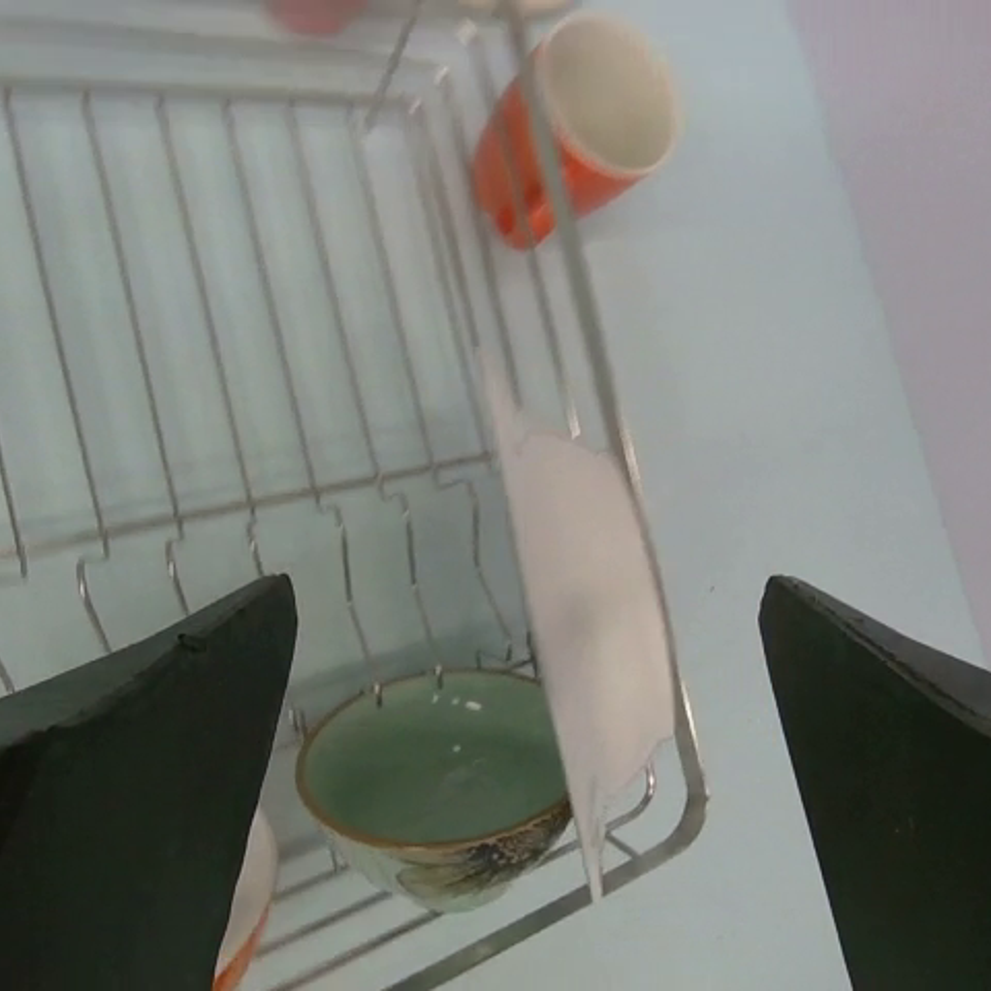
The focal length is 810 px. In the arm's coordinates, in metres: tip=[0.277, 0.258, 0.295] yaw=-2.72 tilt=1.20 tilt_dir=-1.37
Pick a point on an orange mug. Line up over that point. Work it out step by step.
Orange mug: at (603, 81)
Going straight down, the gripper lands at: (259, 662)
Error right in the image ≈ 0.133 m
Error up in the image ≈ 0.296 m
Image right, in the arm's axes = (cos(yaw), sin(yaw)) = (cos(-2.72), sin(-2.72)) = (-0.912, -0.409)
Image up, in the arm's axes = (-sin(yaw), cos(yaw)) = (0.409, -0.912)
Move = error right * image right + error up * image up = 0.133 * (-0.912, -0.409) + 0.296 * (0.409, -0.912) = (0.000, -0.324) m
Goal = tip + move = (0.277, 0.258) + (0.000, -0.324) = (0.277, -0.066) m
Distance to move = sqrt(0.000^2 + (-0.324)^2) = 0.324 m
Already lined up (within 0.02 m)? 0.324 >= 0.02, so no
